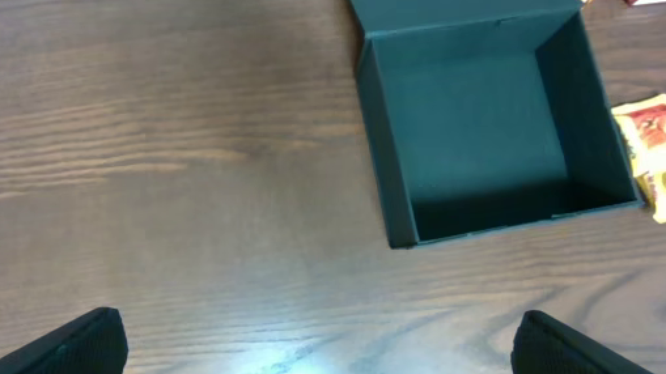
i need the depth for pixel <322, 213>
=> Close to 416 millimeters.
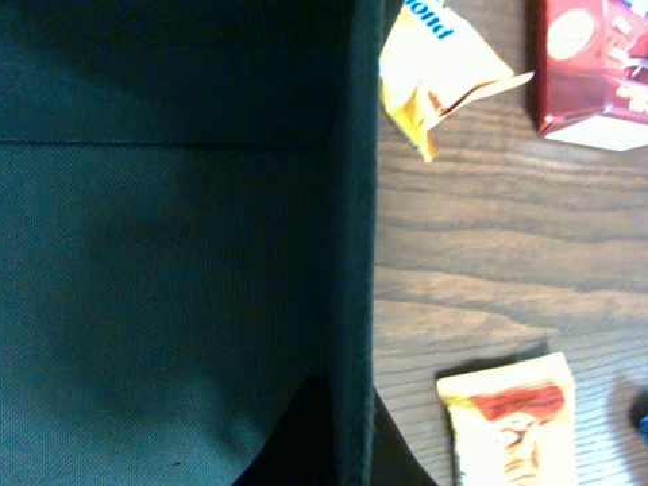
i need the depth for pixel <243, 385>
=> Close to 134 millimeters.
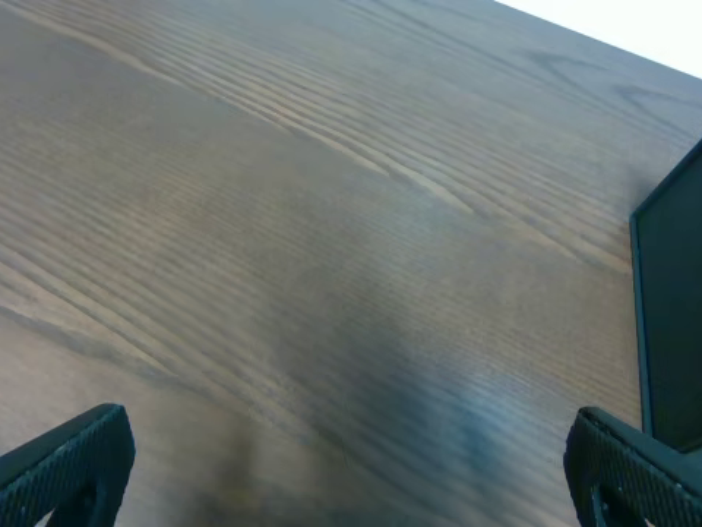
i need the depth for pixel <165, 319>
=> Close to 227 millimeters.
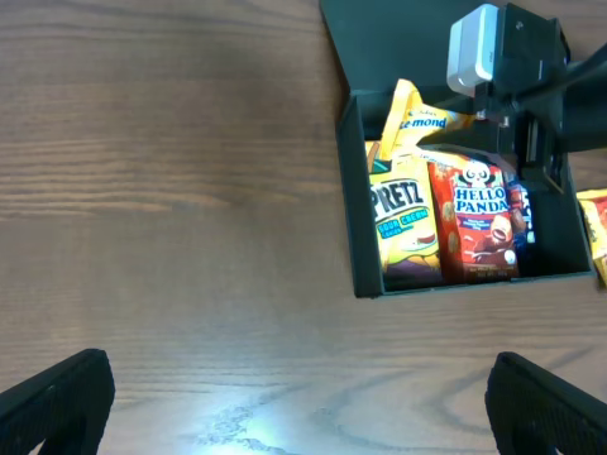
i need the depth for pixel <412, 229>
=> Close to 400 millimeters.
